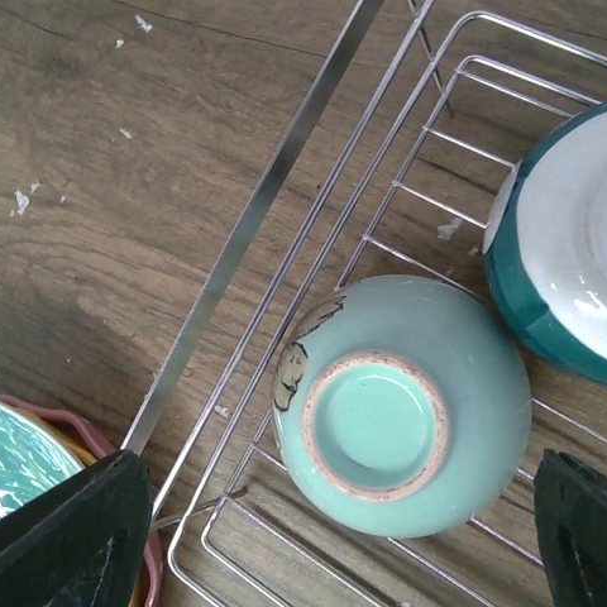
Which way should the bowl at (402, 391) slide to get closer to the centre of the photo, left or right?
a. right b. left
b. left
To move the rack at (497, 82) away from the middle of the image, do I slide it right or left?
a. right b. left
a. right
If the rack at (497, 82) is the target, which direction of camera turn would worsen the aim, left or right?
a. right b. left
b. left
